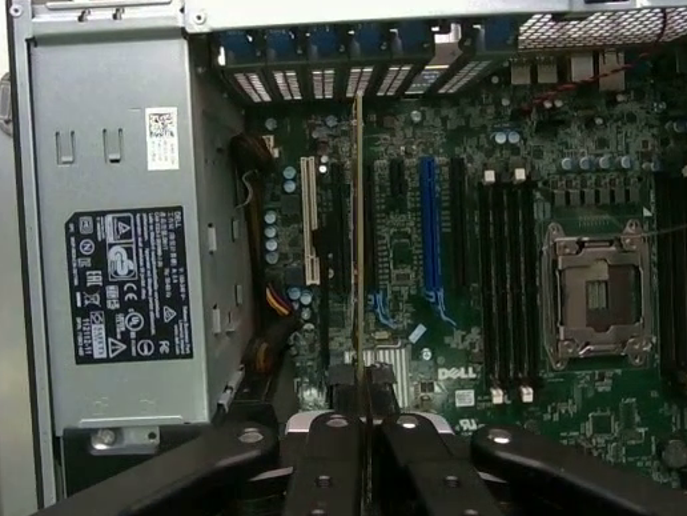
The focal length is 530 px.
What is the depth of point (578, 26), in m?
0.284
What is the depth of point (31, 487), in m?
0.383
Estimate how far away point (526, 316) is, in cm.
36.2
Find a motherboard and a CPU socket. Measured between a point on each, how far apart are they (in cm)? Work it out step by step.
Motherboard: at (541, 226), depth ≈ 36.3 cm
CPU socket: at (598, 306), depth ≈ 36.3 cm
Offset across the image ≈ 6.9 cm
Depth offset = 36.3 - 36.3 = 0.0 cm
Total distance = sqrt(offset across the image^2 + depth offset^2) = sqrt(6.9^2 + 0.0^2) = 6.9 cm
